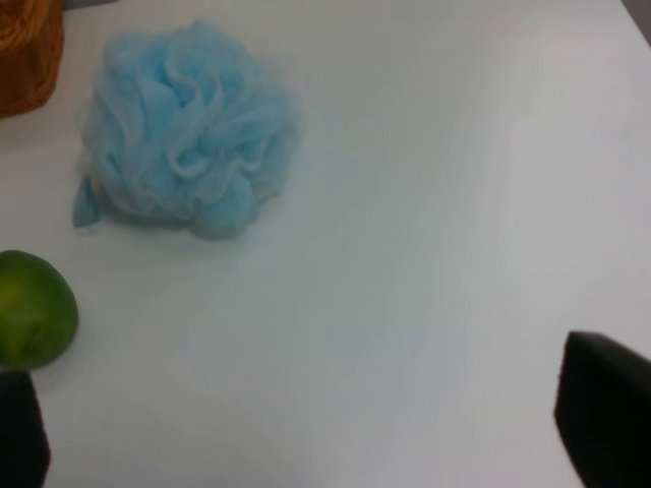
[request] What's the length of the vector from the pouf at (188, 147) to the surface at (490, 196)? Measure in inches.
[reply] 6.9 inches.
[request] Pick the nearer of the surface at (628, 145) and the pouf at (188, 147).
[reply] The pouf at (188, 147).
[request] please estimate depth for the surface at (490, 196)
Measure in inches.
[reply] 14.3 inches.
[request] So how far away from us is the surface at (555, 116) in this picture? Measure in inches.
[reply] 15.7 inches.
